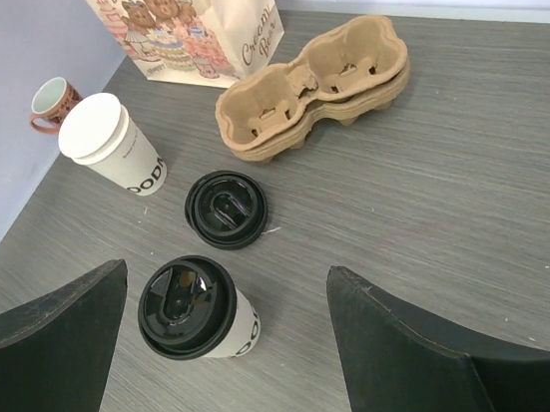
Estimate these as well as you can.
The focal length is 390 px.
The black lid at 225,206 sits 44 centimeters from the camera.
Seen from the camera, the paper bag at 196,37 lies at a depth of 50 centimeters.
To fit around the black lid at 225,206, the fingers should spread 9 centimeters.
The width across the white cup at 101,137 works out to 7 centimeters.
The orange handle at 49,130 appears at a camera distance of 63 centimeters.
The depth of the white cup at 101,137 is 44 centimeters.
